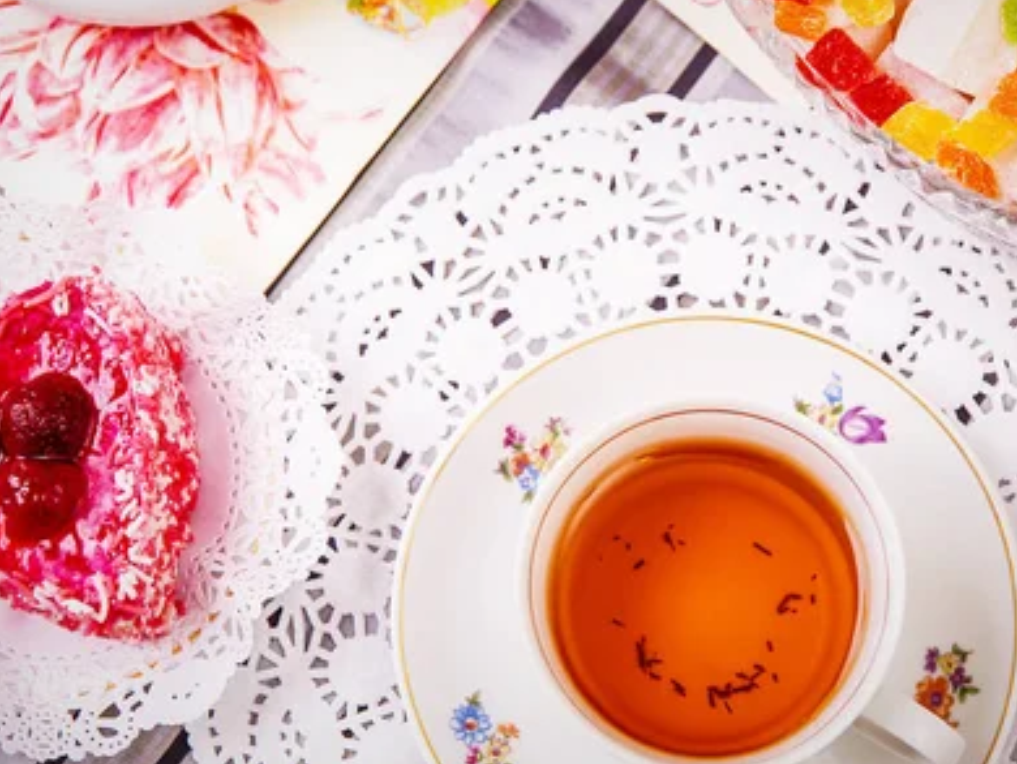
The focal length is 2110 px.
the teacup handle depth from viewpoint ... 46.3 cm
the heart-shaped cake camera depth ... 51.1 cm
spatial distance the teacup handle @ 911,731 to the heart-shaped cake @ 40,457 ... 21.8 cm
